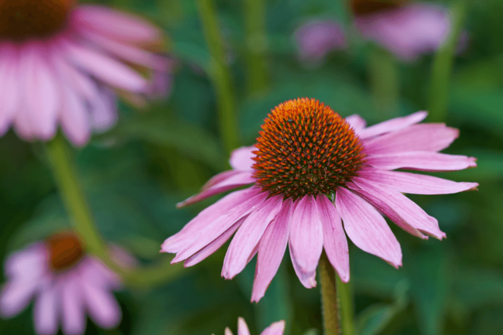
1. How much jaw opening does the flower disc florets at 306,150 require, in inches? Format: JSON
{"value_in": 1.3}
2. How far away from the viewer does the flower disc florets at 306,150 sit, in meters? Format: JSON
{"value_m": 0.227}
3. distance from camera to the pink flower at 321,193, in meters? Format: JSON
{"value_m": 0.215}
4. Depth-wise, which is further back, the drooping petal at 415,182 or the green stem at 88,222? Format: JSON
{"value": "green stem"}
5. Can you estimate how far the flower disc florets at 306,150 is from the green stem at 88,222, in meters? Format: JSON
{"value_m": 0.142}
